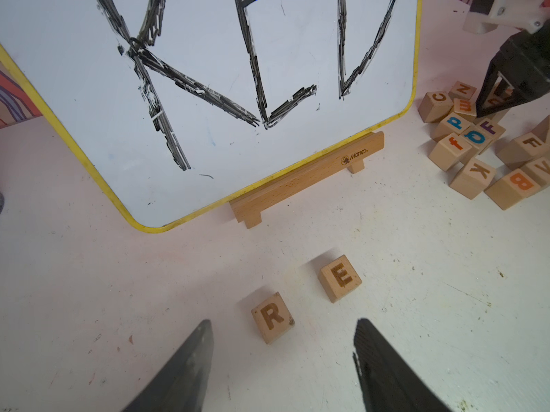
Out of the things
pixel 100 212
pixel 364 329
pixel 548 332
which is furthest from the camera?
pixel 100 212

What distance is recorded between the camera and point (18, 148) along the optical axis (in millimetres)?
370

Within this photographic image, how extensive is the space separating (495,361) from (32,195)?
0.558 meters

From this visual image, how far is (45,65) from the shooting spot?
0.151m

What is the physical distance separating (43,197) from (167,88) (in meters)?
0.279

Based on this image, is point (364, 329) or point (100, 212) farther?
point (100, 212)

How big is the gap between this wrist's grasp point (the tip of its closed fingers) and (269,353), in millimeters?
145

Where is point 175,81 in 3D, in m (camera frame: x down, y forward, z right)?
(-0.090, 0.181, -0.077)

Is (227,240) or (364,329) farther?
(227,240)

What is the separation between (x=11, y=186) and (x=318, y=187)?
0.425 metres

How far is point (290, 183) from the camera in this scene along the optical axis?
0.237 meters

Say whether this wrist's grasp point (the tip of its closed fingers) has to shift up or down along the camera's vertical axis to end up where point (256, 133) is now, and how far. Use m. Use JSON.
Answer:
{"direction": "up", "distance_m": 0.115}

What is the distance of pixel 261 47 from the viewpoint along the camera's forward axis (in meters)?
0.192

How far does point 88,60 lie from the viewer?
158 millimetres

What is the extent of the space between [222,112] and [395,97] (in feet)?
0.676

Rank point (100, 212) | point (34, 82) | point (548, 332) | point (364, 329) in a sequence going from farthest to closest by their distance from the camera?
point (100, 212) > point (548, 332) > point (34, 82) > point (364, 329)

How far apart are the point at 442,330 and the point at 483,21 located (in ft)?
1.178

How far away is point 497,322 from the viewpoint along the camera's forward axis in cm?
21.3

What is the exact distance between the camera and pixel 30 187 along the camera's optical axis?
332 mm

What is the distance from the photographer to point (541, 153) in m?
0.267

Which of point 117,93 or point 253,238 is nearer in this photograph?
point 117,93

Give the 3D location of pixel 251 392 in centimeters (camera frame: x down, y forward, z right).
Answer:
(15.3, 20.4, -2.0)

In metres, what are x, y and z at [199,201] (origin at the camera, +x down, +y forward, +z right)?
(-0.004, 0.230, -0.073)

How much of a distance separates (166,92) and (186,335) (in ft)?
0.679

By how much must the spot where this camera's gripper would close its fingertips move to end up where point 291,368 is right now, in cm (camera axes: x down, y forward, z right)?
(8.8, 11.4, 1.1)

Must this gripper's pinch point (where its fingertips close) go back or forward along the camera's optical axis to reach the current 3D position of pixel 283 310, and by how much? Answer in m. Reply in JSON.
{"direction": "forward", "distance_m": 0.111}

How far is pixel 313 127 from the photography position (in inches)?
9.54
